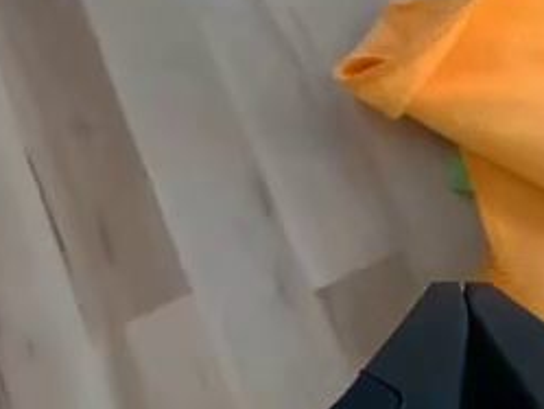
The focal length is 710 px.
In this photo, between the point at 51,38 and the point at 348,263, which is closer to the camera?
the point at 348,263

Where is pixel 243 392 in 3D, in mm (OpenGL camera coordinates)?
(-9, -72, -279)

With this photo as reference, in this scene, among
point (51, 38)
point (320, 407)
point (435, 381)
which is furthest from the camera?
point (51, 38)

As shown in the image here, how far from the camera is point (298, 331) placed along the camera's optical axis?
11.01 inches

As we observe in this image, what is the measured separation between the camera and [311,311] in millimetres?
280

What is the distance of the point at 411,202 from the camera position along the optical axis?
0.281 m

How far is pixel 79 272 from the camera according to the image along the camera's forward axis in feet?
0.991

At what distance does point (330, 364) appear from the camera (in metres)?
0.274

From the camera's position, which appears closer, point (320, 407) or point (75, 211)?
point (320, 407)

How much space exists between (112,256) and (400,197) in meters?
0.118

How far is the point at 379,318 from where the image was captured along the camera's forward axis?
27.4 cm

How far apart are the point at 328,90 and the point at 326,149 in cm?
2.6

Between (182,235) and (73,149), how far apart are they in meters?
0.061

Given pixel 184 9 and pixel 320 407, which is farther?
pixel 184 9

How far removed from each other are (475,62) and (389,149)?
2.12 inches

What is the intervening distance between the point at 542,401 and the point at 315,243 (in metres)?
0.221

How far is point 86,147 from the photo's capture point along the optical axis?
1.030 ft

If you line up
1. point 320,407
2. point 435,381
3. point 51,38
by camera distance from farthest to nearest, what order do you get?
point 51,38
point 320,407
point 435,381

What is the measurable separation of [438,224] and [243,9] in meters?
0.126

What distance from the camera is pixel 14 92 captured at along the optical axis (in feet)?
1.069

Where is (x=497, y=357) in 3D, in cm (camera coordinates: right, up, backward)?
(2.6, -1.8, -7.8)

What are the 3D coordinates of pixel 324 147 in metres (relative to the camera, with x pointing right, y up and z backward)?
(0.023, 0.023, -0.294)

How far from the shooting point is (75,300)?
30.0cm
